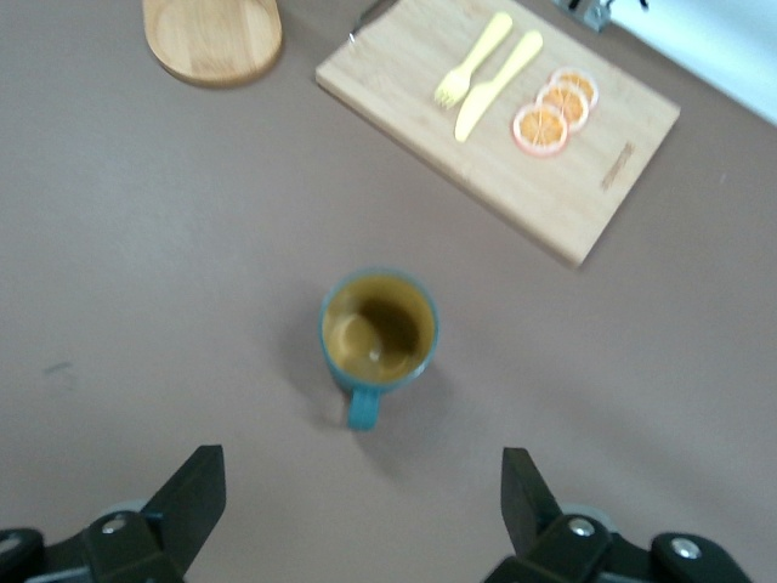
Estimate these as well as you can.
Ignoring sideways offset, the cup is ahead of the fingertips along the approach axis by 24.8 cm.
